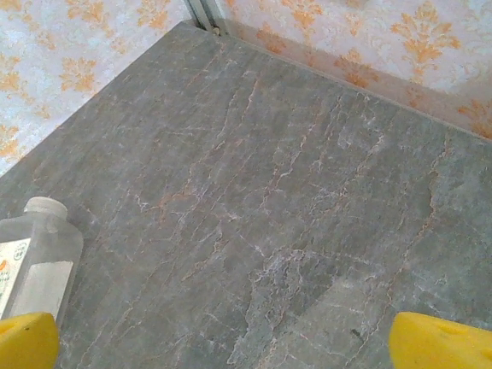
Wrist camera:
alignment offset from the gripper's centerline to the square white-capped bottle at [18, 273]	Left by 6.8 inches and down by 4.1 inches
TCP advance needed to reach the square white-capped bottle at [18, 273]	6.1 inches
